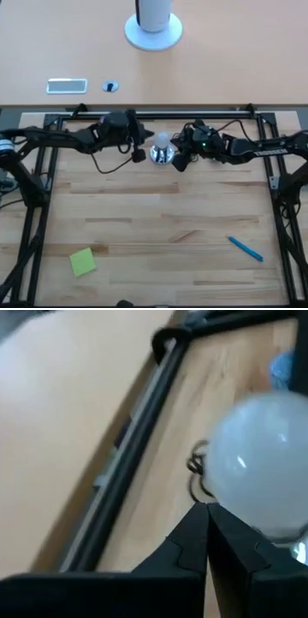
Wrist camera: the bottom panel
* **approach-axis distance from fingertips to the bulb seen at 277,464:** 1.3 cm
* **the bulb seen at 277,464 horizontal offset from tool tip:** right by 3.0 cm
